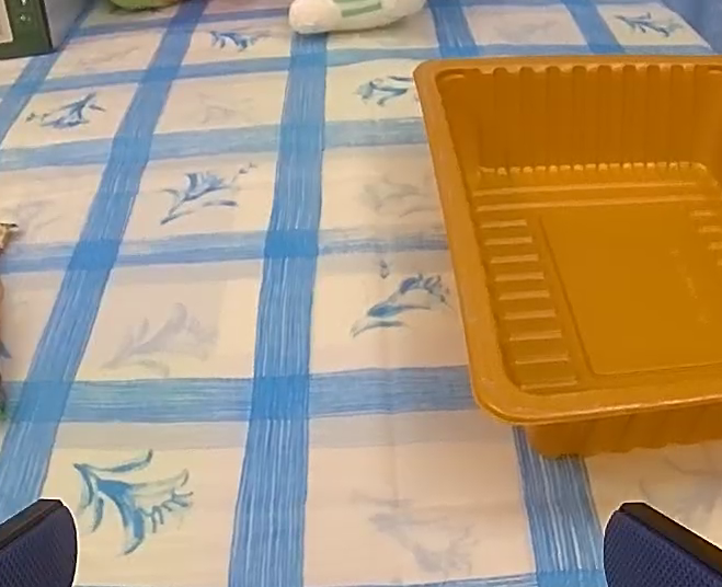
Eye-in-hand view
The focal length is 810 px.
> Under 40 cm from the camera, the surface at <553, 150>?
No.
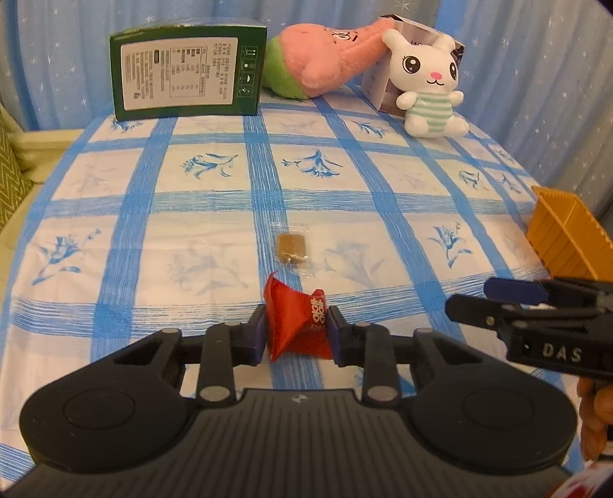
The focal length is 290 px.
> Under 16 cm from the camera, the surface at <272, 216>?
No.
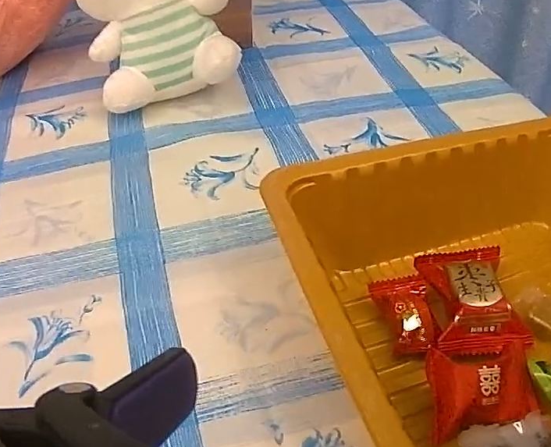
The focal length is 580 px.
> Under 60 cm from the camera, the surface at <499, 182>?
Yes.
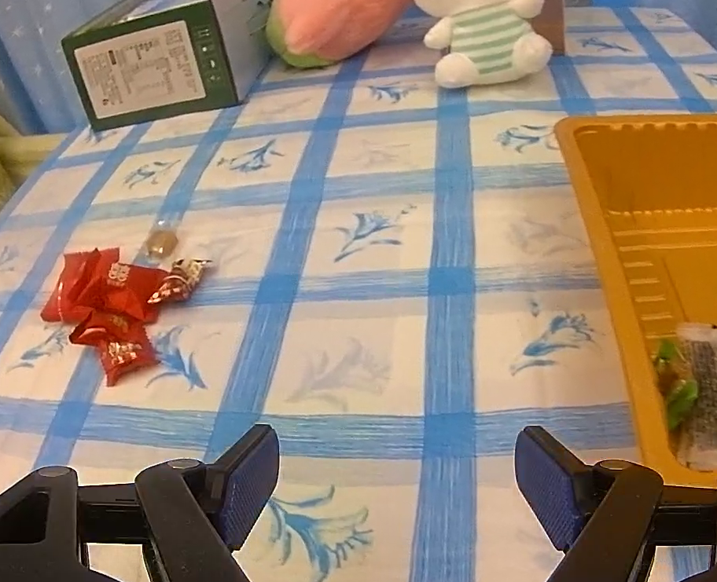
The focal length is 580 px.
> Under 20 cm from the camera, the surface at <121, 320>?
No.
